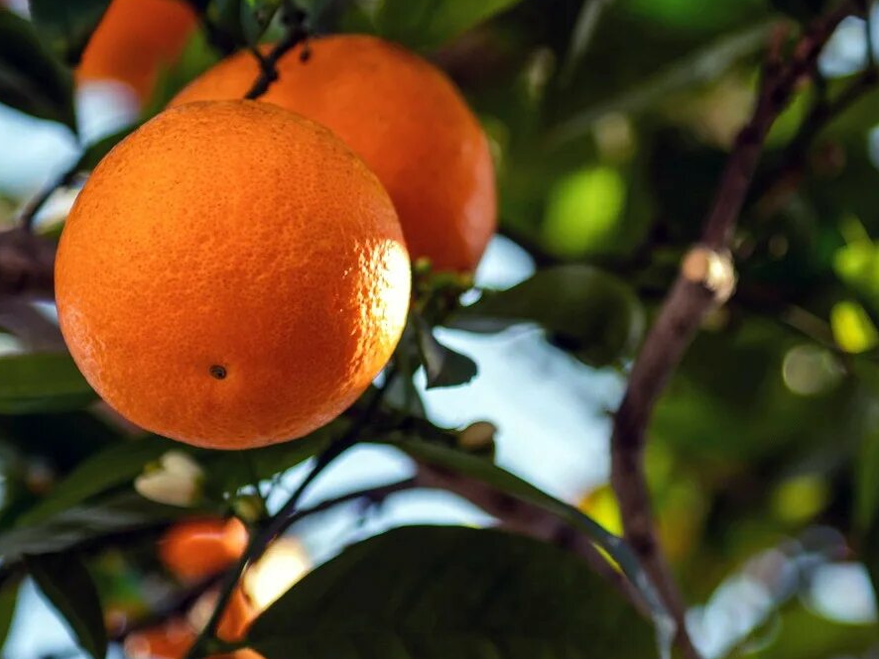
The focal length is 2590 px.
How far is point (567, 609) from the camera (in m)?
0.580
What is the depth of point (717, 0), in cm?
65.7
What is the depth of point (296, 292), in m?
0.487
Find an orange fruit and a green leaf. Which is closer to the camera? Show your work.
Orange fruit: pixel (230, 276), depth ≈ 48.7 cm
Green leaf: pixel (453, 623), depth ≈ 57.9 cm
Compare the depths: 48.7 < 57.9
Closer to the camera: orange fruit
